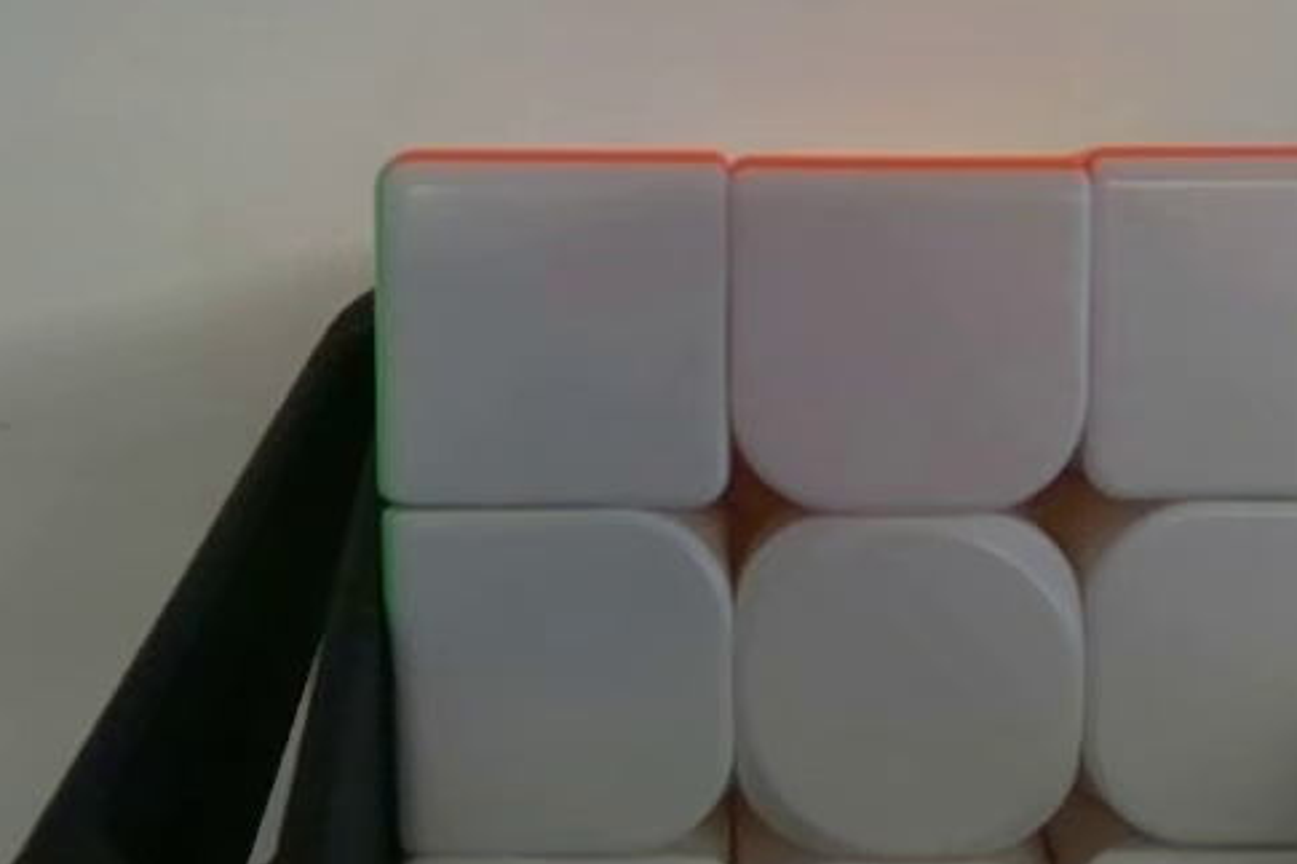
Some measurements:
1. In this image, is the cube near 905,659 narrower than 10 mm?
no
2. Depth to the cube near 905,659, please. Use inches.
4.0
